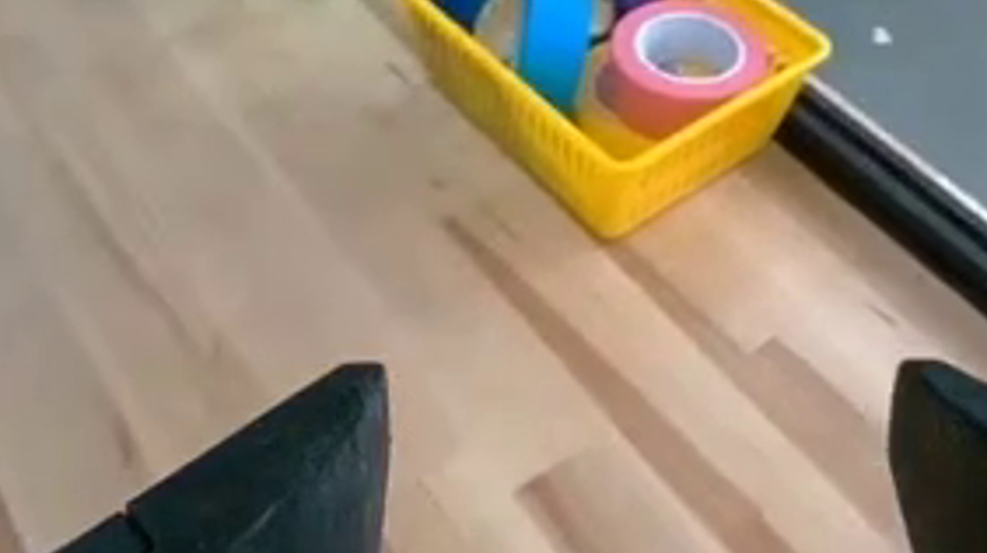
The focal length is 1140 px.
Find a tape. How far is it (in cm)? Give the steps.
Location: (687, 57)
Edge pixels: (604, 101), (740, 21)
Span in pixels = √((740 - 604)² + (101 - 21)²) = 158 px
Physical span ≈ 6.3 cm
Distance = focal length · physical span / span in pixels = 1140 · 6.3 / 158 = 45.5 cm
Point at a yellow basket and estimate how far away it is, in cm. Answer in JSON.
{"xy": [617, 190], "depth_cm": 40.5}
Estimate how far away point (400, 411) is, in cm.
38.6
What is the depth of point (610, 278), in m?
0.427
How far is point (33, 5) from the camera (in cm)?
52.8
